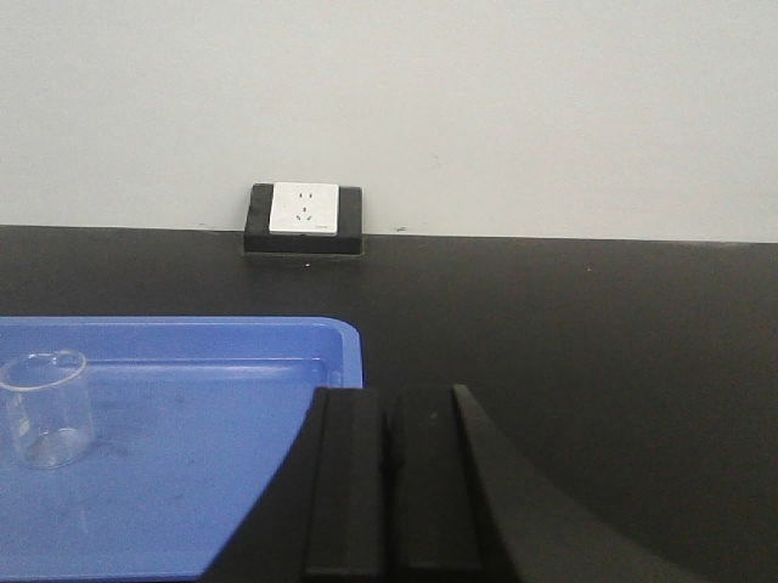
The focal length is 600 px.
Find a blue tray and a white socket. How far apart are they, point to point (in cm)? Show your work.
Blue tray: at (193, 328), depth ≈ 49.9 cm
White socket: at (305, 209), depth ≈ 78.1 cm
Gap in the image plane ≈ 13.9 cm
Depth gap = 78.1 − 49.9 = 28.2 cm
Straight-line distance = √(gap in the image plane² + depth gap²) = √(13.9² + 28.2²) = 31.4 cm
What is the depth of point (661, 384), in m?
0.507
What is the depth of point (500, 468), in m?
0.088
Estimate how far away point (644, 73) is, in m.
0.788
